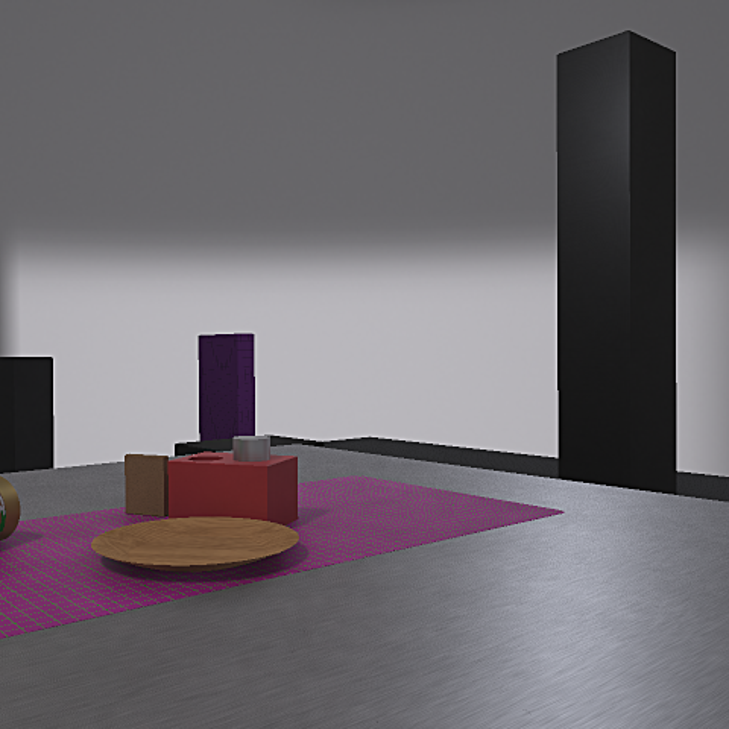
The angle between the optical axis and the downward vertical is 89 degrees.
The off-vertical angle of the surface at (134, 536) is 68 degrees.
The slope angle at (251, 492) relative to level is 90 degrees.
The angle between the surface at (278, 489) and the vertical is 0 degrees.
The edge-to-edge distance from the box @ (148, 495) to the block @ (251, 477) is 2.1 cm.
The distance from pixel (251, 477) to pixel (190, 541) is 6.8 cm.
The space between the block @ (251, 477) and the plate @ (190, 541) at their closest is 0.5 cm.
